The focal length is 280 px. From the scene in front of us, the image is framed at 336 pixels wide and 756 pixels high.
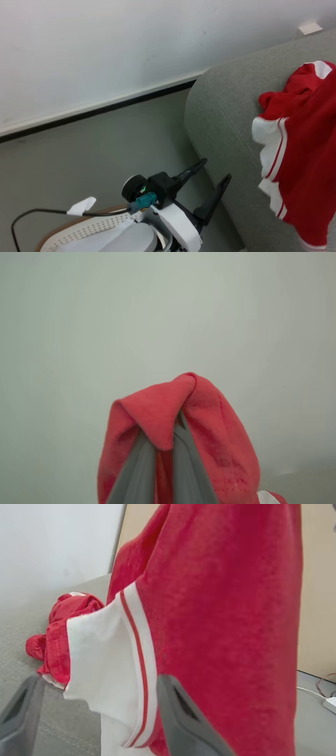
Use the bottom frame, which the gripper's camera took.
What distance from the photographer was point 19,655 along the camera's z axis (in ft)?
1.24

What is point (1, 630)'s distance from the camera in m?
0.42

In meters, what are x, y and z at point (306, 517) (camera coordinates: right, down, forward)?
(0.579, -0.476, 1.428)

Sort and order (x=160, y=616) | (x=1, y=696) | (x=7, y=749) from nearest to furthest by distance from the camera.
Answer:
1. (x=7, y=749)
2. (x=160, y=616)
3. (x=1, y=696)

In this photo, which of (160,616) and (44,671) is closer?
(160,616)

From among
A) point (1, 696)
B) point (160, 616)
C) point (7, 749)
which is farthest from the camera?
point (1, 696)

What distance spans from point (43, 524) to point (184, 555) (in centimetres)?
86.9

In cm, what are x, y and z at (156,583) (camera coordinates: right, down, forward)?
(-0.9, -3.3, 20.7)

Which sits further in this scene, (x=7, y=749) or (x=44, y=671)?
(x=44, y=671)

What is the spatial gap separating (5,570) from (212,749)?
884mm

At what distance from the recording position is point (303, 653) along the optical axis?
1.59 metres

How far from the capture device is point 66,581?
1.18 m

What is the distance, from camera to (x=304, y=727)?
1143 mm

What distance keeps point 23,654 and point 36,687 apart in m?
0.34

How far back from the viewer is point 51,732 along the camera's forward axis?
12.21 inches

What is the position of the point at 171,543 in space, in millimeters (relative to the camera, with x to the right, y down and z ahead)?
(1, -57, 198)

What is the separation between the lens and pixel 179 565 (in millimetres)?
199

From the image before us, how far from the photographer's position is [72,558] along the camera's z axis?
1.17 metres

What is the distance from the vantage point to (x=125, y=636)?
221mm

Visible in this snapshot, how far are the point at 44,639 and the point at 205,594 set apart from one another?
0.27 m

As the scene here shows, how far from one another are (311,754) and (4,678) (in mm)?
1012

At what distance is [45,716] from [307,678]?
1.55m
